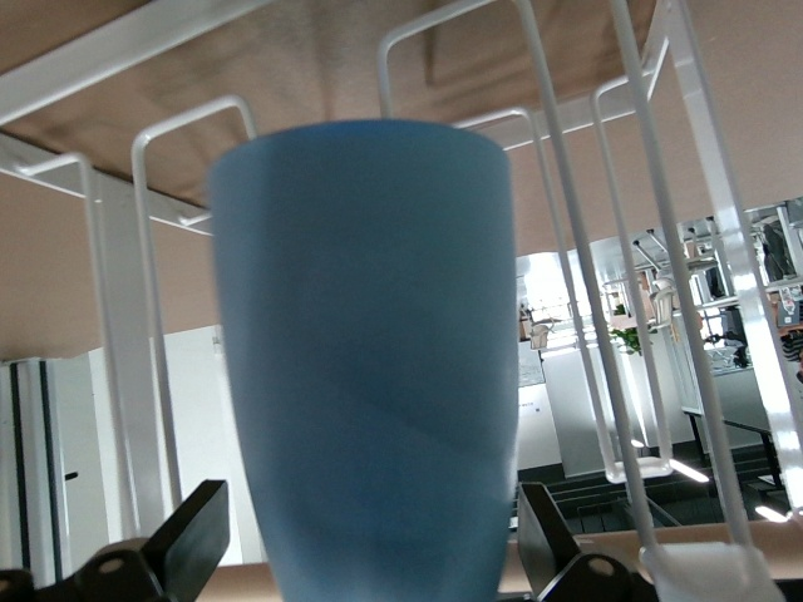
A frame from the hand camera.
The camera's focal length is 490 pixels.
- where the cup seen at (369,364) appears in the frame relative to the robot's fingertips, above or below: above
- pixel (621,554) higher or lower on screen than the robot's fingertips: lower
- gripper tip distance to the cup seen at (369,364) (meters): 0.082
